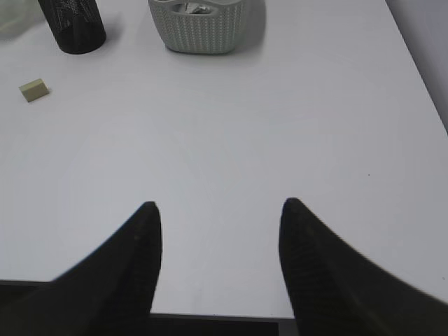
Operator: In which direction, right or left, would the tan eraser travel across the frame if it were taken away from the middle?
Robot: left
Operator: To move the tan eraser closer to the middle of the picture, which way would it have to go, left or right?
Robot: right
